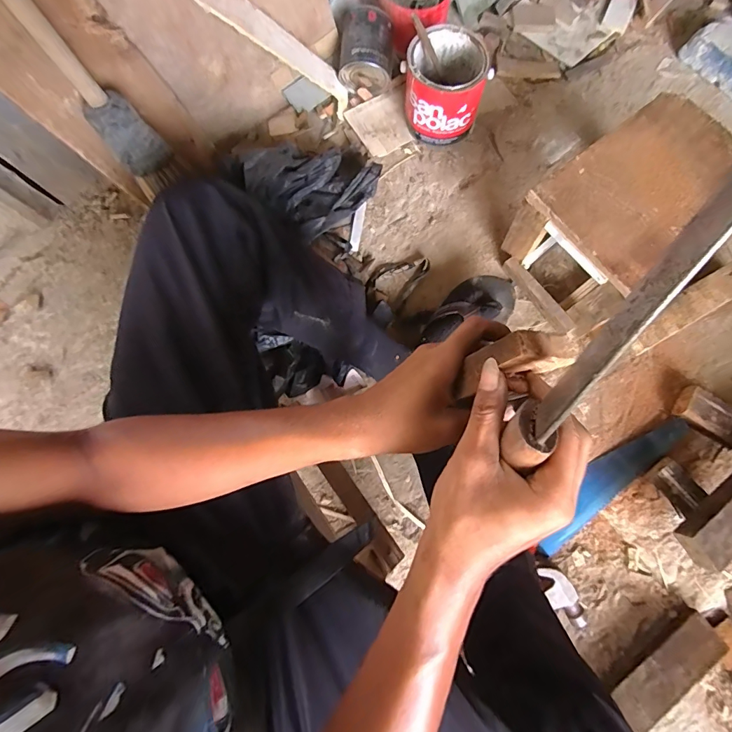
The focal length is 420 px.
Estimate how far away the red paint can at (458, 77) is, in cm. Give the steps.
Edges: (448, 23), (448, 145)
Actual span ≈ 24.8 cm
Span in the image = 145 - 23 = 122 px
Distance from the camera = focal length · actual span / span in the image = 420 · 24.8 / 122 = 85.4 cm
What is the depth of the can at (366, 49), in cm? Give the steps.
Edges: (372, 5), (369, 92)
Actual span ≈ 18.6 cm
Span in the image = √((372 - 369)² + (92 - 5)²) = 87 px
Distance from the camera = focal length · actual span / span in the image = 420 · 18.6 / 87 = 89.8 cm
